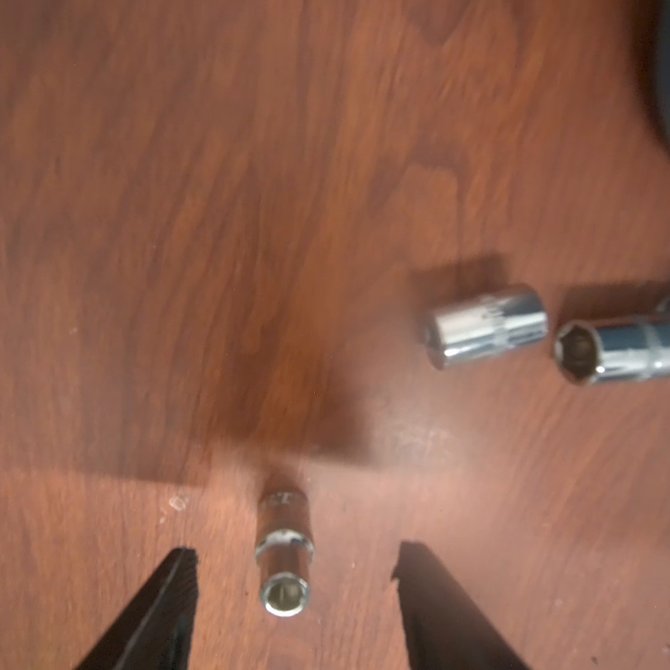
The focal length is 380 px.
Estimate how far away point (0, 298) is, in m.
0.10
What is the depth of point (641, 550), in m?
0.14
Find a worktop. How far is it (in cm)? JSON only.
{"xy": [272, 377], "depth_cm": 10.7}
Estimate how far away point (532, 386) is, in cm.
11.3
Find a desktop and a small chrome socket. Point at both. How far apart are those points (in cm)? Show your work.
Desktop: at (64, 231), depth ~ 9.3 cm
Small chrome socket: at (285, 551), depth ~ 10.1 cm
Difference in the image plane ~ 9.5 cm
Depth difference = 10.1 - 9.3 = 0.8 cm
Distance = sqrt(difference in the image plane**2 + depth difference**2) = sqrt(9.5**2 + 0.8**2) = 9.5 cm
